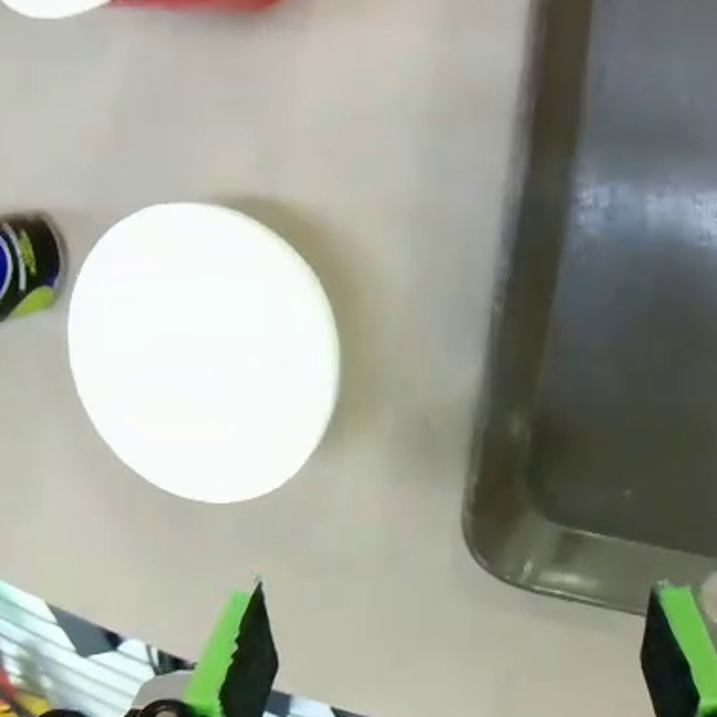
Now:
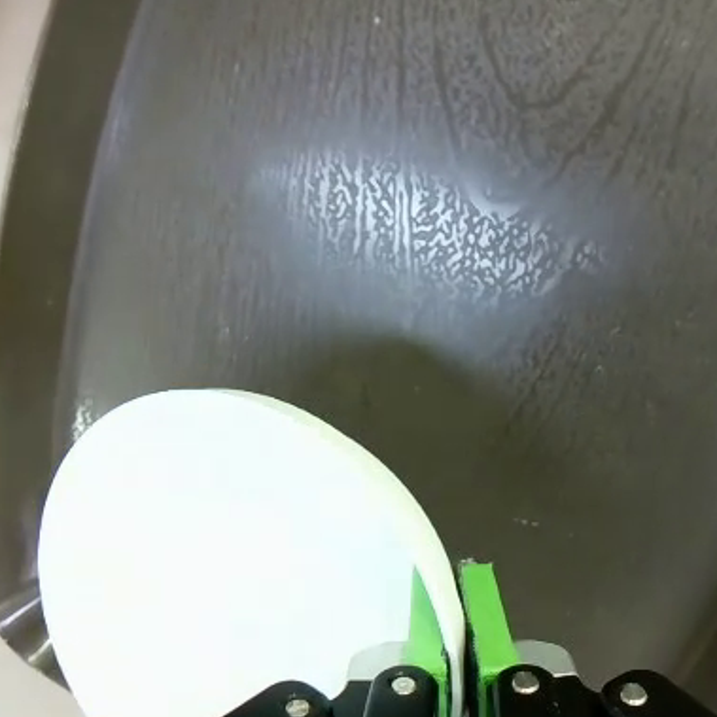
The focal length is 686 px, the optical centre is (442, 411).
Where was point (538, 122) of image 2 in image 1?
out of view
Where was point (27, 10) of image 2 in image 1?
out of view
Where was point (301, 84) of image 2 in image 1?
out of view
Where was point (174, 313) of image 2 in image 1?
[706, 164]
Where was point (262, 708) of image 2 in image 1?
on the gripper
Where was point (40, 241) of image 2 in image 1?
[559, 101]
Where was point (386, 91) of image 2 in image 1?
out of view
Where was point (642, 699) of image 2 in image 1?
on the gripper
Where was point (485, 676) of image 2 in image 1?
on the gripper
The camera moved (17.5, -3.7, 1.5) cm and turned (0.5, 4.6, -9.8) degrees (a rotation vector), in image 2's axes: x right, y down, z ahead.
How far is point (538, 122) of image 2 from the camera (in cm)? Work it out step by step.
Same point in image 1: out of view, so can't triangulate
Depth ≈ 17.3 cm
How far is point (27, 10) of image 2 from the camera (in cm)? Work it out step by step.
Same point in image 1: out of view, so can't triangulate
Depth ≈ 19.1 cm
